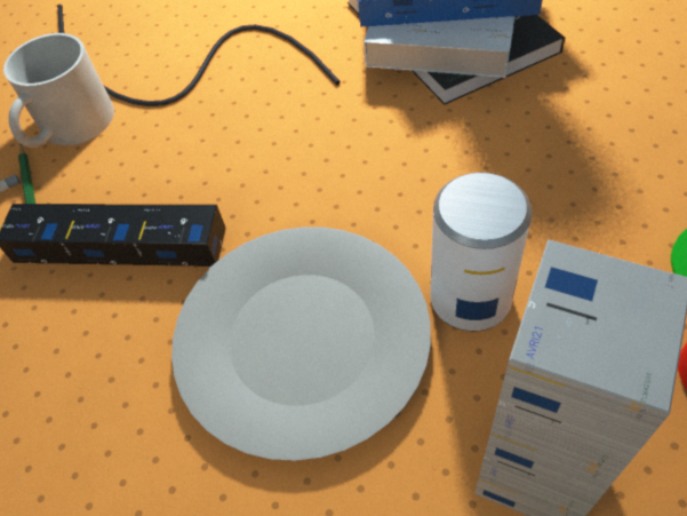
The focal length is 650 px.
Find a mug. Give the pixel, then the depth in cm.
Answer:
(61, 98), 64.7 cm

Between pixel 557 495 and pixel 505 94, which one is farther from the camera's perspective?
pixel 505 94

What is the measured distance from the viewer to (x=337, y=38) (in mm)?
758

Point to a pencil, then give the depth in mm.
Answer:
(25, 176), 661 mm

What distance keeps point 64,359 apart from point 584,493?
41.1 centimetres

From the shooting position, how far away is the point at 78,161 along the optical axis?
2.230 ft

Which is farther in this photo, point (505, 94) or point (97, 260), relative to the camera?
point (505, 94)

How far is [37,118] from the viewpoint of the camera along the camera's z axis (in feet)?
2.198

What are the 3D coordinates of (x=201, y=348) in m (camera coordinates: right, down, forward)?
(-0.115, 0.073, 0.527)

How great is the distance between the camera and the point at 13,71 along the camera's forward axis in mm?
662

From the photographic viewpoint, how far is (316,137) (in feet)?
2.191

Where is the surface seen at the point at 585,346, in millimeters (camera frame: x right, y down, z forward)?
(104, 38, 284)

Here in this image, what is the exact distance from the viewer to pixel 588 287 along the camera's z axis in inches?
11.83

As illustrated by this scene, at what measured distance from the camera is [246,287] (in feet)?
1.841

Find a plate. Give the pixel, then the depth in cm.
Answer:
(301, 343), 52.9 cm

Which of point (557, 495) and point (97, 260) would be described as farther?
point (97, 260)

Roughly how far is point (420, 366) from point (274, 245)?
0.562 feet

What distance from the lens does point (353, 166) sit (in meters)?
0.640

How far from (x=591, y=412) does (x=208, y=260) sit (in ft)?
1.222

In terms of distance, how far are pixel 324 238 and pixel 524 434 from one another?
28.3cm
